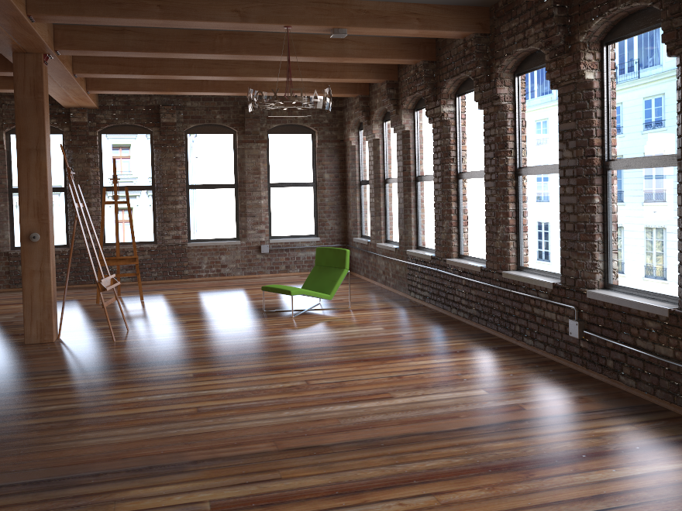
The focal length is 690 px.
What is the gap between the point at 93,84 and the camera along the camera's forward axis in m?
10.1

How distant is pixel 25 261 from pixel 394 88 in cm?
531

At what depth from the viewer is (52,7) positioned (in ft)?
19.3

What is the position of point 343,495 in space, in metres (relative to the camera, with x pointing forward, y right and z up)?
(3.55, 0.02, -1.21)

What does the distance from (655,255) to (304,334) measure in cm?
379

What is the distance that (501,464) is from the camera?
3.86 m

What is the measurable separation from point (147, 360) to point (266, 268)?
637 cm

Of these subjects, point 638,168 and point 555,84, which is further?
point 555,84

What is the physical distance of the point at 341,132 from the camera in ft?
42.5

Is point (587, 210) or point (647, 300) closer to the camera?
point (647, 300)

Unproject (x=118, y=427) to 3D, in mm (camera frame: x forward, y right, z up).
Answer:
(4696, -1479, -1146)

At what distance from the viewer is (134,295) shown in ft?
35.8

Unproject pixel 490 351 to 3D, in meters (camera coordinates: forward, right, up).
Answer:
(6.51, 1.41, -0.90)

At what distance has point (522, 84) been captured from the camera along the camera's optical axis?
22.1 feet

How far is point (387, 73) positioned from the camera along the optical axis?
9652 millimetres

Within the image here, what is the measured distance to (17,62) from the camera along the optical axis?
717 cm

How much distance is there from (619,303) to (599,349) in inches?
19.3

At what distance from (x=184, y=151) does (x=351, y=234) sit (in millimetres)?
3406

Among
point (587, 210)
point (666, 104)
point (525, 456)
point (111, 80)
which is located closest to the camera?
point (525, 456)

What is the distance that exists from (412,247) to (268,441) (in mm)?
5831

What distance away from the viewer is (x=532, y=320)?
6.49 metres

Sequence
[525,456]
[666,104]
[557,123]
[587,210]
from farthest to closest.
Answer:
1. [557,123]
2. [587,210]
3. [666,104]
4. [525,456]

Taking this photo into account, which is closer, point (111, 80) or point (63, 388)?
point (63, 388)
